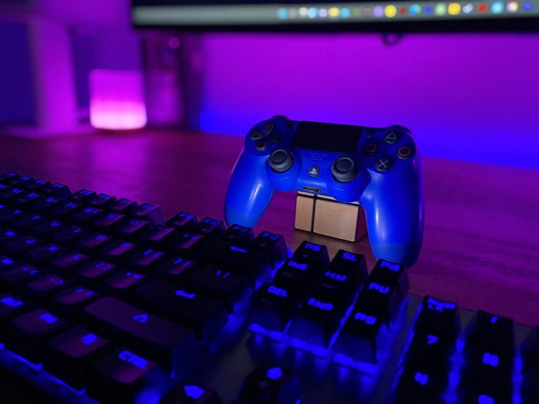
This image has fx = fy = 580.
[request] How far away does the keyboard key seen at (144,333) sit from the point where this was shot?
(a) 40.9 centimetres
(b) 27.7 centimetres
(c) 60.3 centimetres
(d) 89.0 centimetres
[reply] (b) 27.7 centimetres
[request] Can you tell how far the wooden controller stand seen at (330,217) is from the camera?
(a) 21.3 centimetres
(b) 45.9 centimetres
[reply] (b) 45.9 centimetres
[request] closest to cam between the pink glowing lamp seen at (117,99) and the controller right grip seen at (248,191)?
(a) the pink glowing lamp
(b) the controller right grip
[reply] (b) the controller right grip
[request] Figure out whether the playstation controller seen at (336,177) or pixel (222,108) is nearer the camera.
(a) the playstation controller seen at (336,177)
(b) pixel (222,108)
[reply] (a) the playstation controller seen at (336,177)
